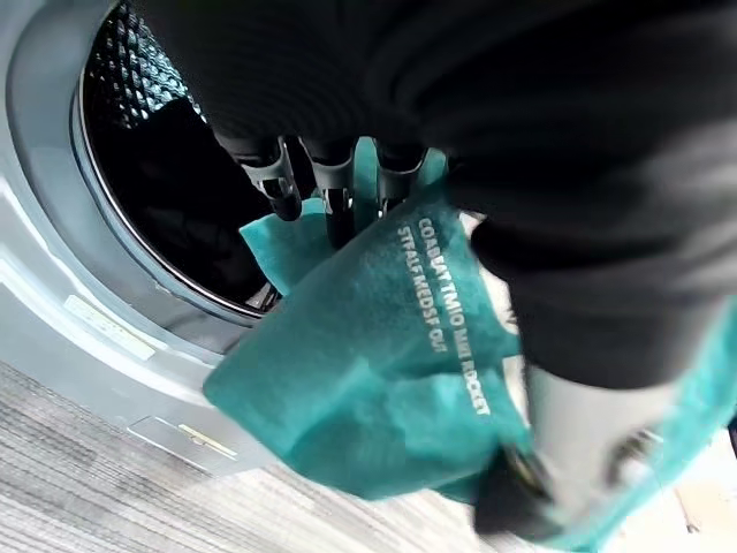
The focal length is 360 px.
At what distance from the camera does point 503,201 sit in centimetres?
6.4

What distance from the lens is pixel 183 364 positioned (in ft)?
1.26

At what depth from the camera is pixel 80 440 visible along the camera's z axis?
1.551 ft

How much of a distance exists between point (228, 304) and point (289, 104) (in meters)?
0.34

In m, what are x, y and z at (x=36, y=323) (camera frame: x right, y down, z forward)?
(-0.332, 0.025, 0.348)

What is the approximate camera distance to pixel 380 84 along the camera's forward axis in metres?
0.07

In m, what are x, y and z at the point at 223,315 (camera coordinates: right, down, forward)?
(-0.165, 0.019, 0.386)

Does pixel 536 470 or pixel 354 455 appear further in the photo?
pixel 354 455

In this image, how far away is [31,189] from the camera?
28.1cm

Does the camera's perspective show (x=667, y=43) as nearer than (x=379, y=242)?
Yes

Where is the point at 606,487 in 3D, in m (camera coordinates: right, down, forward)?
(0.060, 0.050, 0.095)

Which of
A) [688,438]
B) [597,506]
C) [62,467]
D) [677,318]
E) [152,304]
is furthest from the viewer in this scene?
[62,467]

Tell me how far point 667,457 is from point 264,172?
0.16 m

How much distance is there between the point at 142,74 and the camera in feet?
1.45

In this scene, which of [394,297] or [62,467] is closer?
[394,297]

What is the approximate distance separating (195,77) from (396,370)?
0.10 metres

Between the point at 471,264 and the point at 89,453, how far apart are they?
1.928 feet

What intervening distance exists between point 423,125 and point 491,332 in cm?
7.7

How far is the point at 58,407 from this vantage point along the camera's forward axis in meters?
0.47

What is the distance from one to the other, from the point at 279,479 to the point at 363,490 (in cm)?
61.5

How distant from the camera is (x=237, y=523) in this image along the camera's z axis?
58.3cm

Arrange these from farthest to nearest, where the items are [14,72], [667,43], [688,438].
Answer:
[14,72] → [688,438] → [667,43]

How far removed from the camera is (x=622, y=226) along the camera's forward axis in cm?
5.5
